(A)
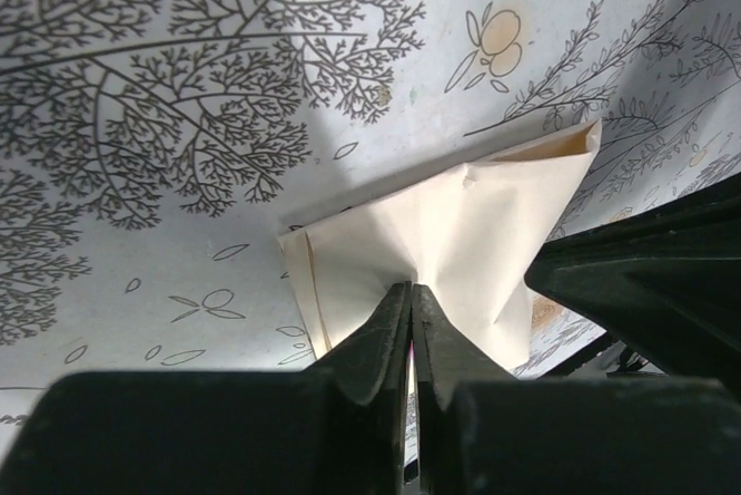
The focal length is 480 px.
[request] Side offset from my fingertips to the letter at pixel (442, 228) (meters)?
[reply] Right: 0.010 m.
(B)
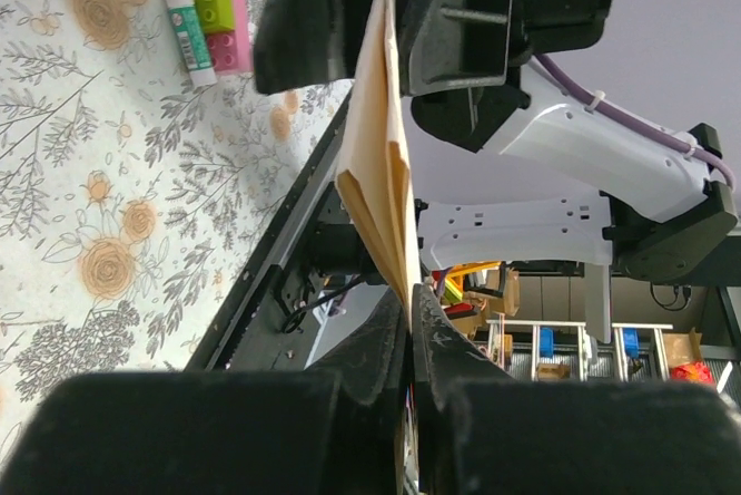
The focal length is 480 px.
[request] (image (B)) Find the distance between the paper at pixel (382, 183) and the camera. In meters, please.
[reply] 0.102 m.
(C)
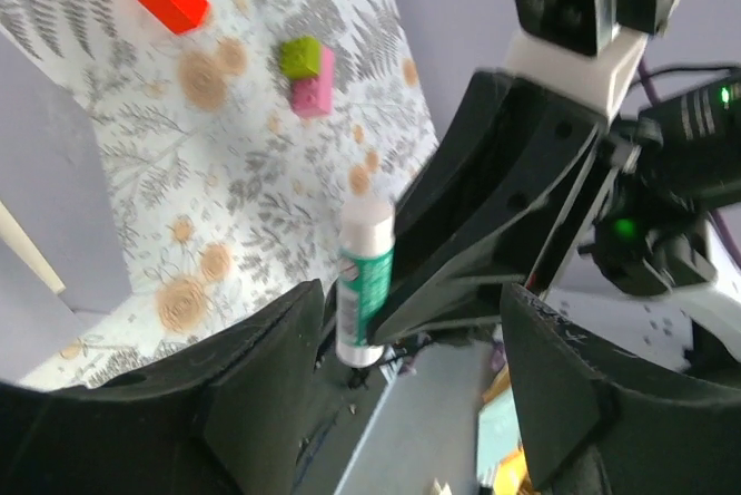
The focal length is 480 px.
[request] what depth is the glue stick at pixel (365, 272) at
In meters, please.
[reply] 0.171 m.
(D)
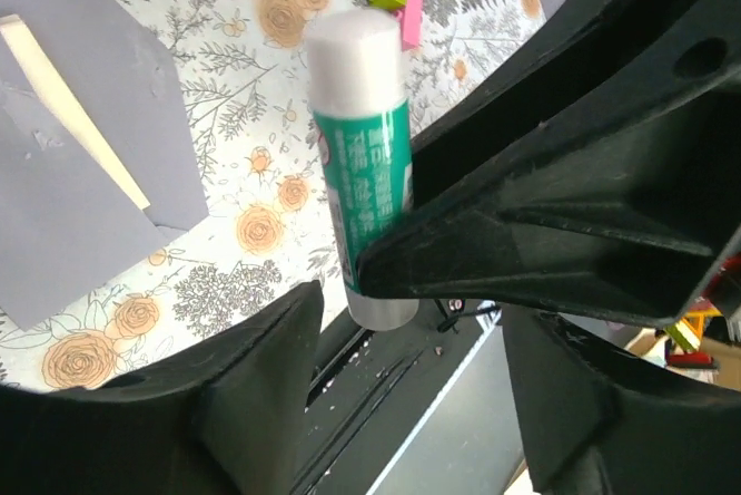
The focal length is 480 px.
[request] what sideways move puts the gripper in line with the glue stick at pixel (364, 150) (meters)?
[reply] Left: 0.008 m.
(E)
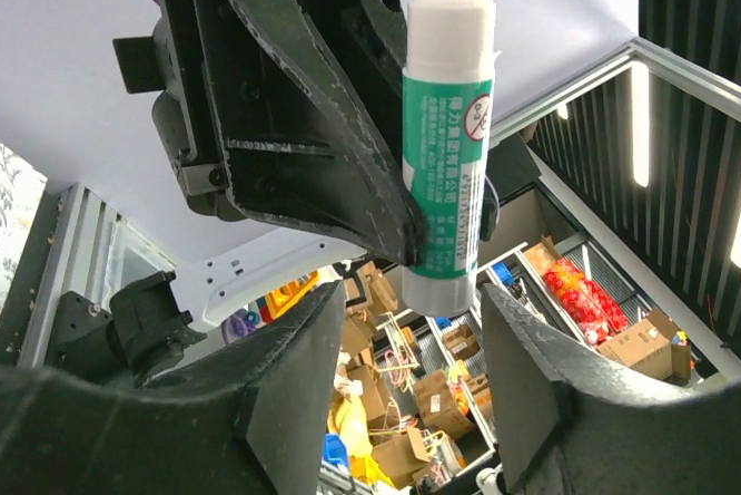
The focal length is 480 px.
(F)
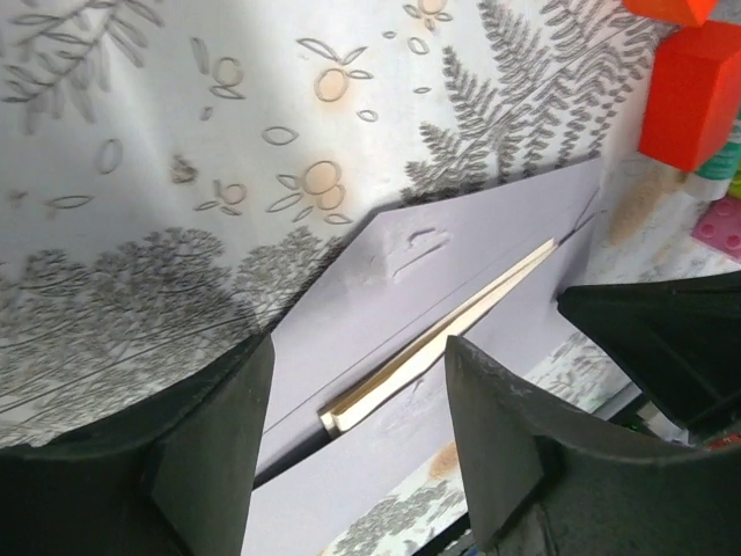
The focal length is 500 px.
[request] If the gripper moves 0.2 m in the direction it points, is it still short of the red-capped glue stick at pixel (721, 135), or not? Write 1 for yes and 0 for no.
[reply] 0
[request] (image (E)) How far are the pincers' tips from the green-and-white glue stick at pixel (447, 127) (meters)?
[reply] 0.064 m.
